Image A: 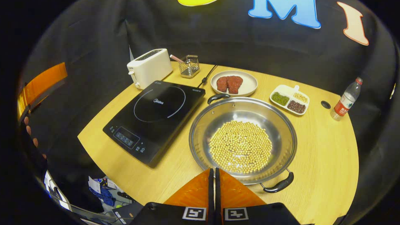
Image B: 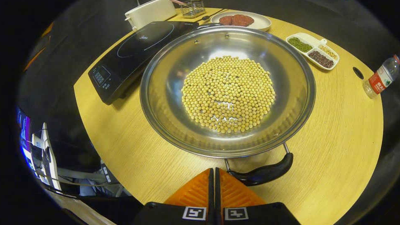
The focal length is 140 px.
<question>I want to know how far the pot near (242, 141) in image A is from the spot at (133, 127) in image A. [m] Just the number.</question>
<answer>0.334</answer>
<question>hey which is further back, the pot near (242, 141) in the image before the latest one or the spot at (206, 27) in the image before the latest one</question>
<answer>spot at (206, 27) in the image before the latest one</answer>
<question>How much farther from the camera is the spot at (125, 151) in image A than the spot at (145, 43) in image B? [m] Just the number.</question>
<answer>0.073</answer>
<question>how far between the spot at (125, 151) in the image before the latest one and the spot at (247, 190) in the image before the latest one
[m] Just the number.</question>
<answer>0.416</answer>
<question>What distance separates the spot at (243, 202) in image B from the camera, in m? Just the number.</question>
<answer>0.073</answer>
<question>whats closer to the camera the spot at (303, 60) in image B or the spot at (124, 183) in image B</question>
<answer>spot at (303, 60) in image B</answer>
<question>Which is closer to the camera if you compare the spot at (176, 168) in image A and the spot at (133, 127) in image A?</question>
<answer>spot at (176, 168) in image A</answer>
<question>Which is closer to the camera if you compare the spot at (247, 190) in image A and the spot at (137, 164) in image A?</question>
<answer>spot at (247, 190) in image A</answer>
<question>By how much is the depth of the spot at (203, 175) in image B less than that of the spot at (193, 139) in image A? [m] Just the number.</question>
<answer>0.192</answer>
